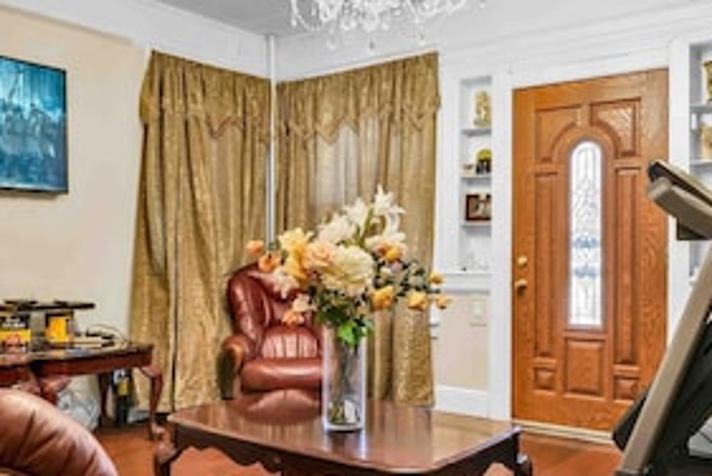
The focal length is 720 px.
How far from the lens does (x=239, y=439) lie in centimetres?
256

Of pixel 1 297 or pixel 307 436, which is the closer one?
pixel 307 436

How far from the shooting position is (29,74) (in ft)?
14.0

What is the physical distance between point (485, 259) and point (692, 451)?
1.73 m

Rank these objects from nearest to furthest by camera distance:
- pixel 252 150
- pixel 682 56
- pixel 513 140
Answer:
pixel 682 56, pixel 513 140, pixel 252 150

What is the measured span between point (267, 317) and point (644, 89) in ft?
9.09

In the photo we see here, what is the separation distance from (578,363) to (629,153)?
1.28 meters

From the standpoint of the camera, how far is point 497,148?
4.61 m

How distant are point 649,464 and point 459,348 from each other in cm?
190

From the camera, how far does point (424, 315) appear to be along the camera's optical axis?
4844 mm

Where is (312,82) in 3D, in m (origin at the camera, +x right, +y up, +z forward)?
(-0.31, 1.17, 5.48)

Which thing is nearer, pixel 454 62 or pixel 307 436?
pixel 307 436

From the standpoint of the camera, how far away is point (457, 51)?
4766mm

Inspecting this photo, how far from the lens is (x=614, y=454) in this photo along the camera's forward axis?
385 centimetres

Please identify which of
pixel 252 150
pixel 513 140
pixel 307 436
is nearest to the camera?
pixel 307 436

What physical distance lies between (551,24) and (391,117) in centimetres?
125

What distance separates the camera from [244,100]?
17.9 feet

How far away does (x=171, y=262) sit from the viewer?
492 centimetres

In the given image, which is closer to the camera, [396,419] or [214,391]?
[396,419]

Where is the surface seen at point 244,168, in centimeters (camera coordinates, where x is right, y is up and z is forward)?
(-81, 51, 541)

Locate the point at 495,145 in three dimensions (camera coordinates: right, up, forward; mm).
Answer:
(915, 596, 4619)

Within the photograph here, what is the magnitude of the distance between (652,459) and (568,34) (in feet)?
8.37

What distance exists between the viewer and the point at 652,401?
2.96 m
